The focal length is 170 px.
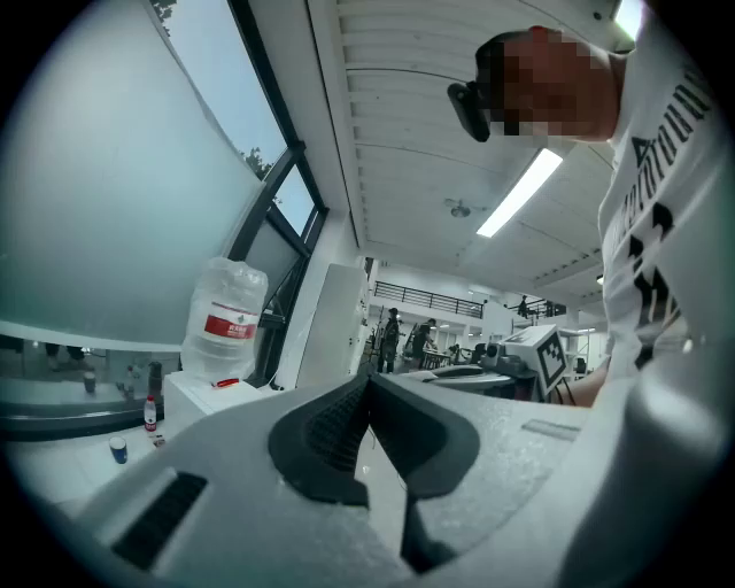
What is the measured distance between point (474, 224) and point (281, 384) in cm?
309.1

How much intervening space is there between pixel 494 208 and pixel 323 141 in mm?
1682

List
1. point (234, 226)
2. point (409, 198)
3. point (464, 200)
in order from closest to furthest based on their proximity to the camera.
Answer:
1. point (234, 226)
2. point (464, 200)
3. point (409, 198)

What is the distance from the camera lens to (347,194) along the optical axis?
1940 millimetres

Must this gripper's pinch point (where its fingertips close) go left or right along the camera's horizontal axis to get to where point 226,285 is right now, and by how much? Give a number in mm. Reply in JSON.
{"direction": "left", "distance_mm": 466}

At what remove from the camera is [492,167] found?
1.24m

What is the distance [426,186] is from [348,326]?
5.872 feet

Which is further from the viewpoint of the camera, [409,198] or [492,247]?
[492,247]

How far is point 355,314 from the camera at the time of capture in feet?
6.10

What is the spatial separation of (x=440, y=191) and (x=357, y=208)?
111.6 cm

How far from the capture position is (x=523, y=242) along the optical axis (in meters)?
2.03

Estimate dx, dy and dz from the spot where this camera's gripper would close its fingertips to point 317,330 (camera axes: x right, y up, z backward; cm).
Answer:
(-52.7, -36.2, -164.9)

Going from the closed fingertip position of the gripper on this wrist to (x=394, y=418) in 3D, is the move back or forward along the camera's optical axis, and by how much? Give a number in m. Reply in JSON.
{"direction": "back", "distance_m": 0.031}

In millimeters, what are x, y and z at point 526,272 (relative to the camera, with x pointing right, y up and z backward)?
(3126, 352, -2694)

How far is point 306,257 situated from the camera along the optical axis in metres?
1.92

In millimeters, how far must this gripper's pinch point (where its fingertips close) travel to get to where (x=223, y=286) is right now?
600

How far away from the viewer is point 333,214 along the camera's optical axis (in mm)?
2148

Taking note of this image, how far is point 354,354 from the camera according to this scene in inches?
89.34

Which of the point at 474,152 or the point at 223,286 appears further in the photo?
the point at 474,152

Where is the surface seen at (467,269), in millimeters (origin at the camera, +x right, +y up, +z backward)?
(1995, 423, -3144)

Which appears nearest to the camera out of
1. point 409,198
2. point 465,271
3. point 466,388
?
point 466,388

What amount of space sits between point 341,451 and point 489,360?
0.23m

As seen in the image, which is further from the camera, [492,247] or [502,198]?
[492,247]

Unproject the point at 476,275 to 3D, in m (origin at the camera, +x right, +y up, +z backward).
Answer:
(2.177, 0.312, -3.137)

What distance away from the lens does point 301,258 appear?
1907mm

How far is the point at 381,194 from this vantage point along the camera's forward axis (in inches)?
81.55

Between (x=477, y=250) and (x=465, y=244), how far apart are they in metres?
0.26
